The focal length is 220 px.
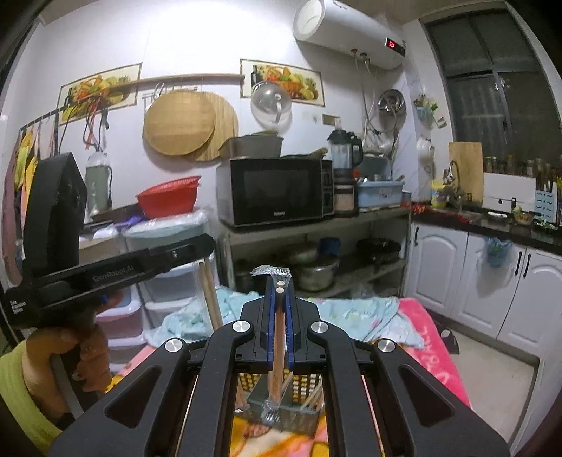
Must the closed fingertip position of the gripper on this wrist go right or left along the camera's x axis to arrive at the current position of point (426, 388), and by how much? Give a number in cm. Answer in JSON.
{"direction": "right", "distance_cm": 4.5}

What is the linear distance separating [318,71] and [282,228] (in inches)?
47.02

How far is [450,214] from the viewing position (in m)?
0.99

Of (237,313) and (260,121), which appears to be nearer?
(237,313)

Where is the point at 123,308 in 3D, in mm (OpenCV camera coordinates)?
(-663, 330, 698)

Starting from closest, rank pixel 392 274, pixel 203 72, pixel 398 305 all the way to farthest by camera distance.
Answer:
pixel 398 305 < pixel 203 72 < pixel 392 274

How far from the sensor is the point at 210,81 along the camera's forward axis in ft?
3.13

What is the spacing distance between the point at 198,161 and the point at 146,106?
1.467ft

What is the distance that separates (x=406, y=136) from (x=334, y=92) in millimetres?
667

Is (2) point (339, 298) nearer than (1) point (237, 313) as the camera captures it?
No

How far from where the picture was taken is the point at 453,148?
3.975 ft

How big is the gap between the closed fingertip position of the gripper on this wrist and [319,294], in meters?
0.95

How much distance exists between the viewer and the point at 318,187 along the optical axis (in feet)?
2.95

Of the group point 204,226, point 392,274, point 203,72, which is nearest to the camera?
point 204,226

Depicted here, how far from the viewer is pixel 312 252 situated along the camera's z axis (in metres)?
1.08

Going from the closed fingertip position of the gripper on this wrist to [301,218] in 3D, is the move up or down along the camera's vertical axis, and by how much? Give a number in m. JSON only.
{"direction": "up", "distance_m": 0.088}

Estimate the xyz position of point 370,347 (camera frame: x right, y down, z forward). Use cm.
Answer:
(3.4, 4.4, 6.8)

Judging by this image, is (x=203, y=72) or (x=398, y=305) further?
(x=203, y=72)

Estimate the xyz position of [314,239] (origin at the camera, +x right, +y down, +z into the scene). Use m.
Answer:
(0.232, 0.054, 1.385)

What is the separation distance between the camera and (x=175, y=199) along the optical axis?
2.407ft

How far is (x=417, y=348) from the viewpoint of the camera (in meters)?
0.40

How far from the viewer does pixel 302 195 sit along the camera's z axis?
880 millimetres

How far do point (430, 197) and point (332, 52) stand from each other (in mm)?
1429

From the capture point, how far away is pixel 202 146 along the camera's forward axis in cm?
99.6

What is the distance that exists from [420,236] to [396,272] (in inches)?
12.74

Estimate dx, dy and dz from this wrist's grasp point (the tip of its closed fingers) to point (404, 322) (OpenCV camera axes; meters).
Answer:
(0.360, 0.227, 0.376)

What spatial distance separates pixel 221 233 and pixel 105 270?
0.74m
